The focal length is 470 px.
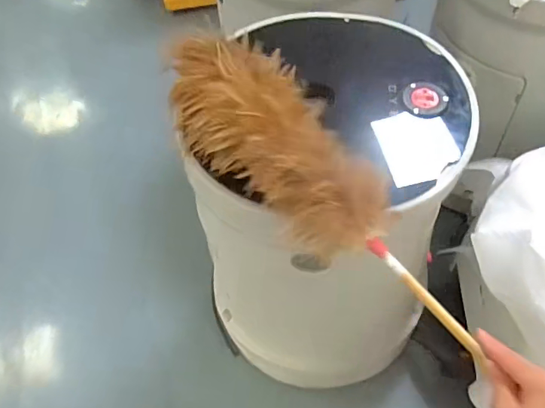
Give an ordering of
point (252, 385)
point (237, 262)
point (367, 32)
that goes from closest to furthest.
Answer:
point (367, 32)
point (237, 262)
point (252, 385)

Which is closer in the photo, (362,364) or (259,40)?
(259,40)

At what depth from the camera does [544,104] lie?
112.1 centimetres

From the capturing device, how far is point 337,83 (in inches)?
36.85

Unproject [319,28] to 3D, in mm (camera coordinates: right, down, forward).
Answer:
(93, -343, 913)

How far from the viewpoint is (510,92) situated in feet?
3.608

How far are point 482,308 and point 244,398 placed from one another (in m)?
0.796

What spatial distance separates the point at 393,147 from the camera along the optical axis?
1769 mm

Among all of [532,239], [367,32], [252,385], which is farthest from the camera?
[252,385]

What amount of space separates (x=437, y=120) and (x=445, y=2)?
0.565 meters

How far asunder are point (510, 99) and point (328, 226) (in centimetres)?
81.9

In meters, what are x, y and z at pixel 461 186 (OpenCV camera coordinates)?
(0.593, -0.054, 1.431)

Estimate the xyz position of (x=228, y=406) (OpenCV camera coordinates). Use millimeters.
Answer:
(-136, 640, 1513)

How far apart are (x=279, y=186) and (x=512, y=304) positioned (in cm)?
50.7

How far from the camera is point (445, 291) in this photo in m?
1.297

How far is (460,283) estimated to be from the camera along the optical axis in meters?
1.217

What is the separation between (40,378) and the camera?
151.7 cm

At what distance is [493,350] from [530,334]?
460mm

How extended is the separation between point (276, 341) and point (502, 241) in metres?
0.701

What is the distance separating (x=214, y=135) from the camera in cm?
67.6

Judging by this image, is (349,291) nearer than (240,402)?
Yes

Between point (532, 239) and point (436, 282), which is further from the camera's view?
point (436, 282)

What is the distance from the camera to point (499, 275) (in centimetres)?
81.0
